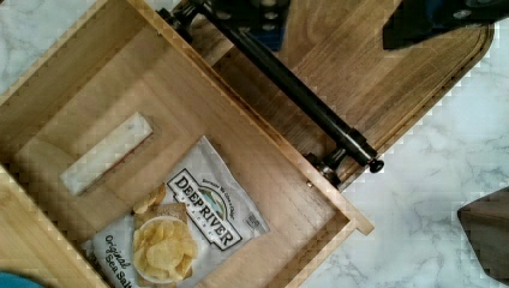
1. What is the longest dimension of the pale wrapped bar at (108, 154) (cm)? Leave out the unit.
11.6
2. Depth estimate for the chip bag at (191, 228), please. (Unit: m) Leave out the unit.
0.397
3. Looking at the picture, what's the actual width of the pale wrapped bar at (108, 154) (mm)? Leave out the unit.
31
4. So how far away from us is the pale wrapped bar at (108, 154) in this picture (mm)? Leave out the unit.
414
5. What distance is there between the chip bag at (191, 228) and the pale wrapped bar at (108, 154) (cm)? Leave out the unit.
12.5
